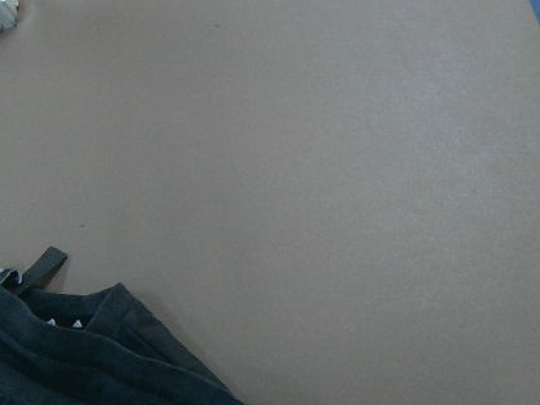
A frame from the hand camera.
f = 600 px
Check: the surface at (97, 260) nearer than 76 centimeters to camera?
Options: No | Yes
Yes
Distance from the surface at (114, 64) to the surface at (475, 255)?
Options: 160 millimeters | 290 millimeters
290 millimeters
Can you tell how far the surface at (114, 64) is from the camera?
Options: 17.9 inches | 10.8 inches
17.9 inches
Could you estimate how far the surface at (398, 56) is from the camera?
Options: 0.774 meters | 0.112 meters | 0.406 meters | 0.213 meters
0.406 meters
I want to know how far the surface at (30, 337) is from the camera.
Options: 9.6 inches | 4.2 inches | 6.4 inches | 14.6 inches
14.6 inches
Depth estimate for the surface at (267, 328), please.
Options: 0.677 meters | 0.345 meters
0.345 meters
